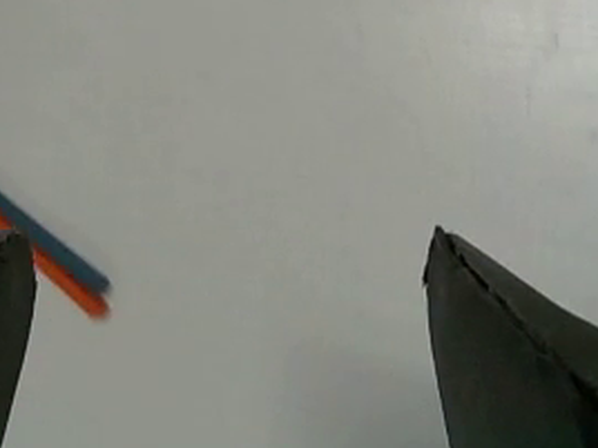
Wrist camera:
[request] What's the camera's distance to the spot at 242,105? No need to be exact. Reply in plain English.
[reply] The camera sees the spot at 242,105 at a depth of 31 cm.
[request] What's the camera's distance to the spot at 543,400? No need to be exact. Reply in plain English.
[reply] The camera sees the spot at 543,400 at a depth of 9 cm.
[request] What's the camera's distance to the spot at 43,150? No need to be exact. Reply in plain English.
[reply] The camera sees the spot at 43,150 at a depth of 36 cm.
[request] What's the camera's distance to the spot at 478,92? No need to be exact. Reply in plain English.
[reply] The camera sees the spot at 478,92 at a depth of 27 cm.
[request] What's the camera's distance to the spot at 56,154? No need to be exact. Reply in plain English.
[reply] The camera sees the spot at 56,154 at a depth of 35 cm.
